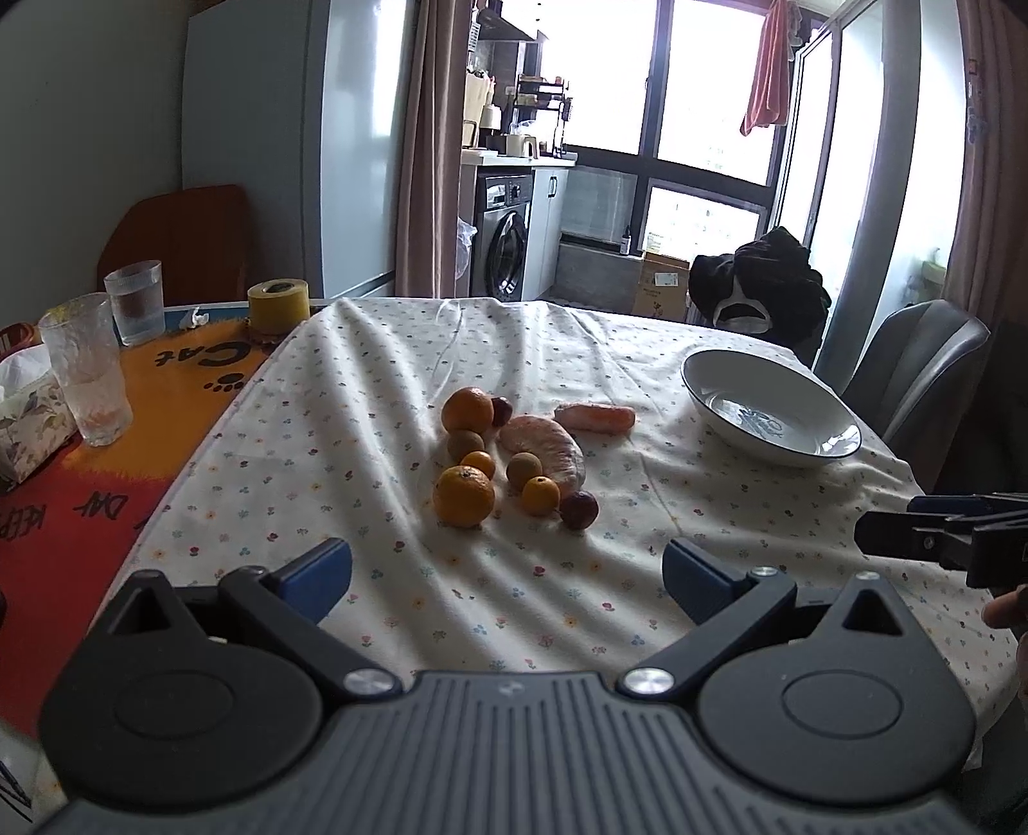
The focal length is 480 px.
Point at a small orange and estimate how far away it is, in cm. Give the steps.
Position in the image: (462, 497)
Edges: (432, 496), (494, 496)
Size in the image = 494 - 432 = 62 px
True size: about 3.9 cm
Distance from the camera = focal length * true size / size in the image = 480 * 3.9 / 62 = 30.2 cm
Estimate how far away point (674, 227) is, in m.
2.706
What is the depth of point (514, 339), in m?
0.551
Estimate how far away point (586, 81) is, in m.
2.397
